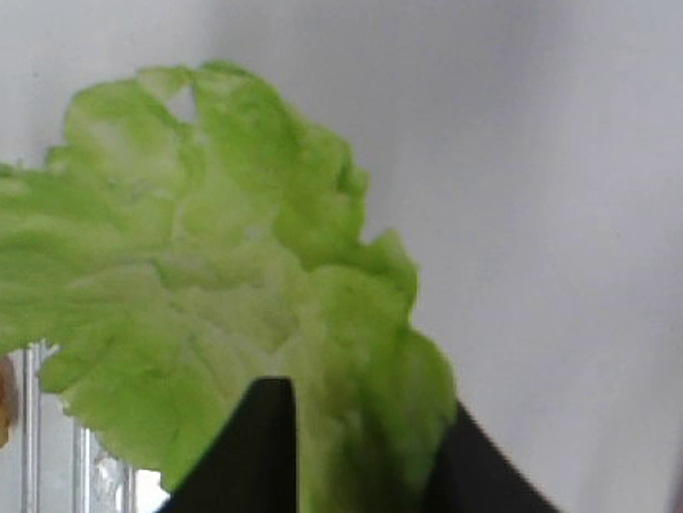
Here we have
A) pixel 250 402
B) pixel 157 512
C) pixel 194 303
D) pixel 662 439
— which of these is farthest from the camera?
pixel 662 439

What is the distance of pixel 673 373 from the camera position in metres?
0.20

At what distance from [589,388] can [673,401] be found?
0.02m

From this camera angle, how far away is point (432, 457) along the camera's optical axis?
96 mm

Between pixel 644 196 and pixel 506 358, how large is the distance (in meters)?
0.05

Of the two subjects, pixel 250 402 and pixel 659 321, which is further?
pixel 659 321

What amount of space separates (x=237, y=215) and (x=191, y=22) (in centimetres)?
8.4

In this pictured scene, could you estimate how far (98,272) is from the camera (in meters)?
0.13

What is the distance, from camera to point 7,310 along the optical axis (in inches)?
5.54

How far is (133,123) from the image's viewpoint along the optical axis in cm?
10.5

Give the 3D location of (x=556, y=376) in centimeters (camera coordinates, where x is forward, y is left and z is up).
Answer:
(19.5, -5.1, -2.8)

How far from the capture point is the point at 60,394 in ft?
0.58

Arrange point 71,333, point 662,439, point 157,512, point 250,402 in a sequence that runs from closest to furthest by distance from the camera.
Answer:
1. point 157,512
2. point 250,402
3. point 71,333
4. point 662,439

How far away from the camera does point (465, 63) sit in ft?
0.60

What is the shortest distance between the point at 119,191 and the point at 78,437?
0.10m

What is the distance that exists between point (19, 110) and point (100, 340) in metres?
0.06

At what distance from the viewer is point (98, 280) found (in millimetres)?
131

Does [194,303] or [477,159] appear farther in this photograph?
[477,159]

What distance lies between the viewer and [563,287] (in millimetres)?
192

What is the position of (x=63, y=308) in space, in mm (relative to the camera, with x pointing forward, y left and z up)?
(141, 48, -9)

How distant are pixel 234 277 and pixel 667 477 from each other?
13.3 centimetres

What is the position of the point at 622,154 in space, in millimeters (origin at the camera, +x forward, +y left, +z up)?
(189, -65, 24)

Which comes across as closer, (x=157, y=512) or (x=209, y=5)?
(x=157, y=512)
